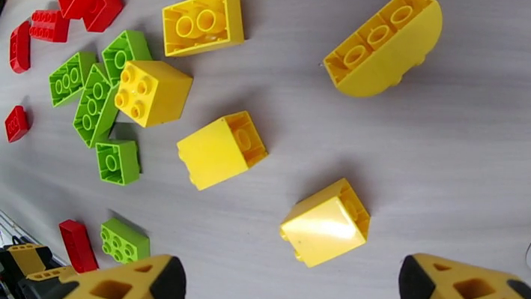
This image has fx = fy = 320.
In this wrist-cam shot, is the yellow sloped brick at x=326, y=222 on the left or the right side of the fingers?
The yellow sloped brick at x=326, y=222? right.
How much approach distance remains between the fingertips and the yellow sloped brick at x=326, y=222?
About 60 mm, forward only.
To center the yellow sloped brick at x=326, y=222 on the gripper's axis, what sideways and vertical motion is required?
It's 12 mm right and 36 mm down in the gripper's frame.
